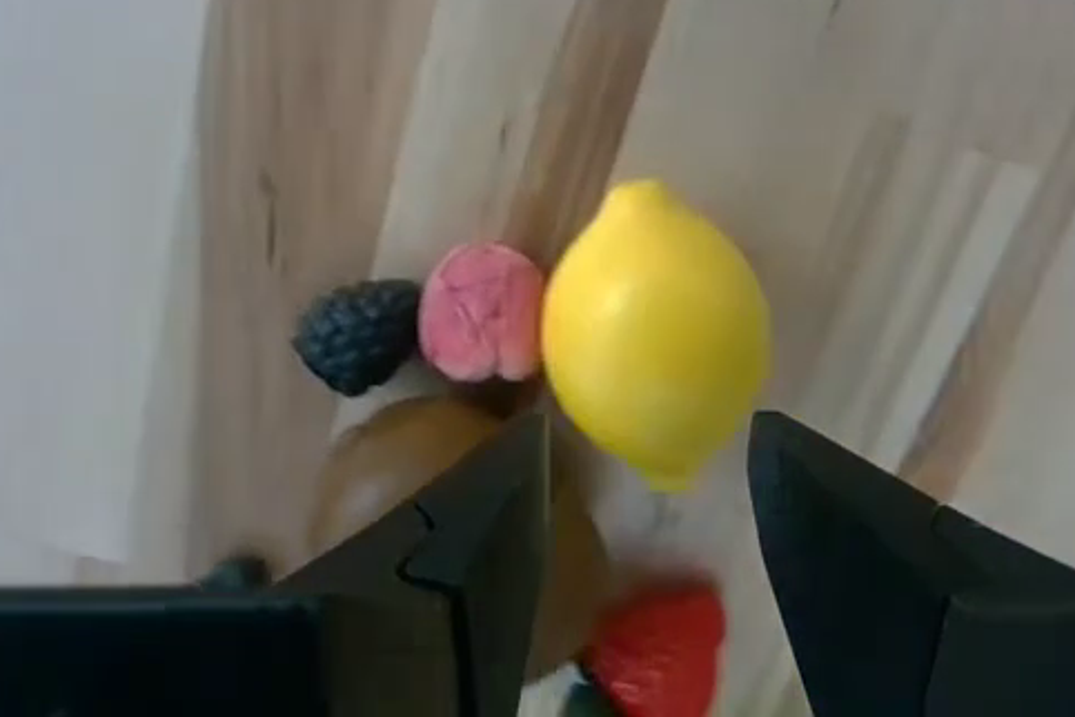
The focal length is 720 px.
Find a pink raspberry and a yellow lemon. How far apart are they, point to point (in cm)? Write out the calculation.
Pink raspberry: pixel (481, 315), depth ≈ 14.7 cm
Yellow lemon: pixel (655, 328), depth ≈ 12.9 cm
Gap in the image plane ≈ 3.4 cm
Depth gap = 14.7 − 12.9 = 1.8 cm
Straight-line distance = √(gap in the image plane² + depth gap²) = √(3.4² + 1.8²) = 3.8 cm
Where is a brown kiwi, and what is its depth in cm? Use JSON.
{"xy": [383, 464], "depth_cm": 14.0}
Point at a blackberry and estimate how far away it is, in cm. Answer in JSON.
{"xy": [354, 335], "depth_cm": 15.1}
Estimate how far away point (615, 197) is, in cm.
13.7
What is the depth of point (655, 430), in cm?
13.7
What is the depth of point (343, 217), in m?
0.16
